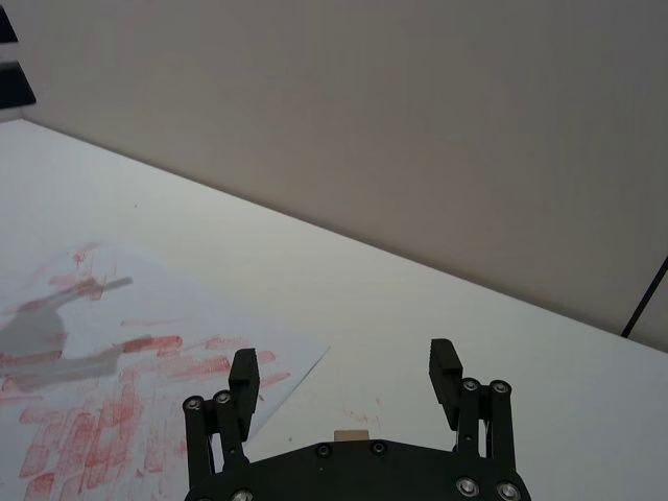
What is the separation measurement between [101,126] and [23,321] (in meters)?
0.395

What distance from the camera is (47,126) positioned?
0.692 metres

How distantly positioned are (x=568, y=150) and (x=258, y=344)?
0.947ft

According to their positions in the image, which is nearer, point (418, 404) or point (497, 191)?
point (418, 404)

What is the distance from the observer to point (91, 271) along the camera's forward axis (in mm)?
374

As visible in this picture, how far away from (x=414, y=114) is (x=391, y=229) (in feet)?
0.384

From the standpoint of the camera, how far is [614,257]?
341 millimetres

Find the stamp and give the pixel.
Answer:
(352, 432)

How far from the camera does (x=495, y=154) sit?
353mm

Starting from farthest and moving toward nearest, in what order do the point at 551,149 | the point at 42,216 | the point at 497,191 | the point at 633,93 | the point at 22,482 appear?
the point at 42,216
the point at 497,191
the point at 551,149
the point at 633,93
the point at 22,482

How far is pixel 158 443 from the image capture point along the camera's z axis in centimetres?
24.2

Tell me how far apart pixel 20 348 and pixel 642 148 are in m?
0.482

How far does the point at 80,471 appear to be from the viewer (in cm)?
22.6

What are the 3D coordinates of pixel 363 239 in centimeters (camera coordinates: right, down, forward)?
(3.0, -1.2, 45.0)

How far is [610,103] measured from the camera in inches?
11.76

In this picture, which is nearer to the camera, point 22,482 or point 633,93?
point 22,482

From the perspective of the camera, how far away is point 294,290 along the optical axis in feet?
1.196

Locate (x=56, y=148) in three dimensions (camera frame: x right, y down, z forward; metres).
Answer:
(-0.425, -0.155, 0.618)
